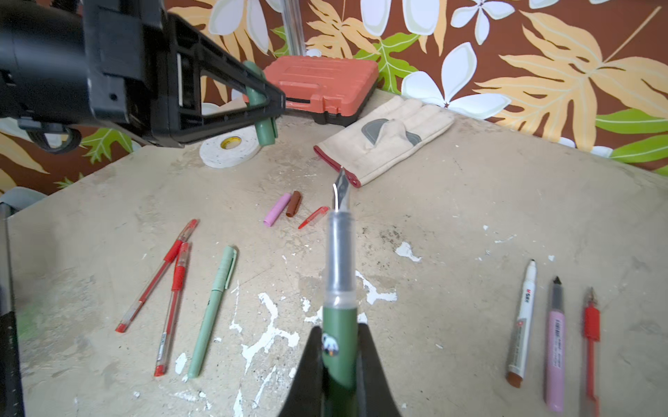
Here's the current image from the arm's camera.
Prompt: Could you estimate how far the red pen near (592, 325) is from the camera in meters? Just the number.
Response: 0.221

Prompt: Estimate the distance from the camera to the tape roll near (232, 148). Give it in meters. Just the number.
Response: 0.453

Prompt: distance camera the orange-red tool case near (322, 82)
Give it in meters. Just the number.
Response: 0.484

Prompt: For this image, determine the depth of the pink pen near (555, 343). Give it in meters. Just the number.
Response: 0.214

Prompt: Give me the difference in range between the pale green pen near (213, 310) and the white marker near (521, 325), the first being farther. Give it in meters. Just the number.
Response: 0.037

